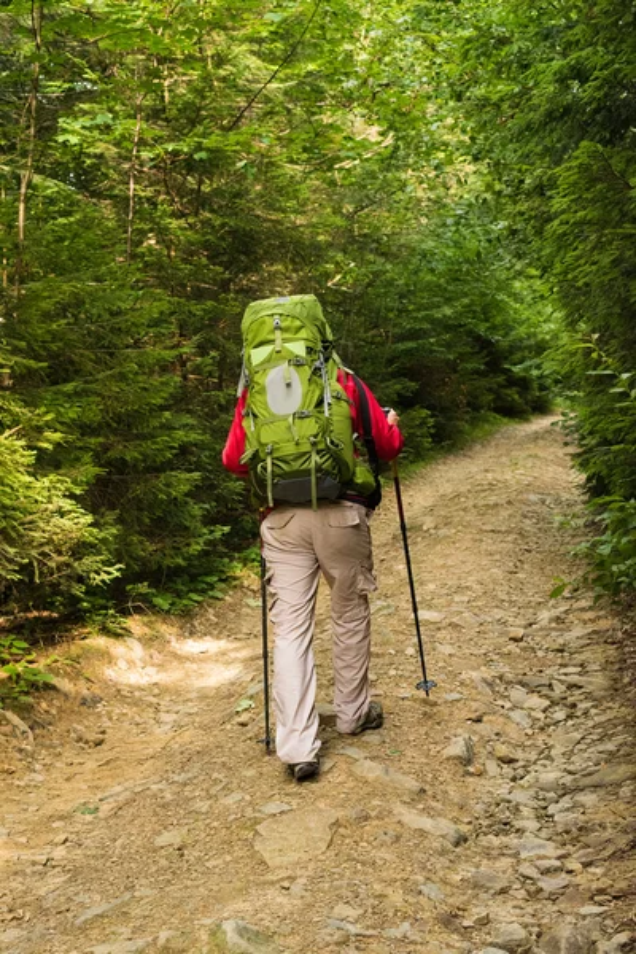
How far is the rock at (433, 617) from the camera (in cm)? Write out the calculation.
Edge pixels: (418, 616), (445, 616)
Actual size: about 23.5 cm
Size in the image = 445 - 418 = 27 px
Focal length: about 830 px
Depth = focal length * actual size / size in the image = 830 * 23.5 / 27 = 722.4 cm
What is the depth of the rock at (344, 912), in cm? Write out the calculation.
Edge pixels: (332, 909), (361, 914)
Actual size: about 11.2 cm
Size in the image = sqrt((361 - 332)^2 + (914 - 909)^2) = 29 px
Depth = focal length * actual size / size in the image = 830 * 11.2 / 29 = 320.6 cm
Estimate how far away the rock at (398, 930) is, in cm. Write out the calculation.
Edge pixels: (382, 933), (411, 929)
Actual size: about 10.7 cm
Size in the image = sqrt((411 - 382)^2 + (933 - 929)^2) = 29 px
Depth = focal length * actual size / size in the image = 830 * 10.7 / 29 = 306.2 cm
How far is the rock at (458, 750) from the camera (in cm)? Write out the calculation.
Edge pixels: (441, 754), (474, 754)
Actual size: about 18.5 cm
Size in the image = 474 - 441 = 33 px
Depth = focal length * actual size / size in the image = 830 * 18.5 / 33 = 465.3 cm
